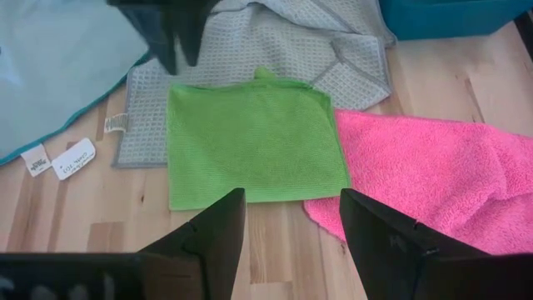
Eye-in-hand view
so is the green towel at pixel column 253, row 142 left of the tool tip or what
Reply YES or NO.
YES
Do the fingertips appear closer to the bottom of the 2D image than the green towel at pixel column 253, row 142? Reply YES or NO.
YES.
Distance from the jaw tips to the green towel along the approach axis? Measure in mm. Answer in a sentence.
Only counting the approach direction, the green towel is forward of the fingertip plane by 195 mm.
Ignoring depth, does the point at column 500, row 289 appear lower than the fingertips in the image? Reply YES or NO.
YES.
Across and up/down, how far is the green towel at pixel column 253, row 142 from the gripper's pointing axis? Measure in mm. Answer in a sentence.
The sideways and vertical offset from the gripper's axis to the green towel at pixel column 253, row 142 is 27 mm to the left and 43 mm down.
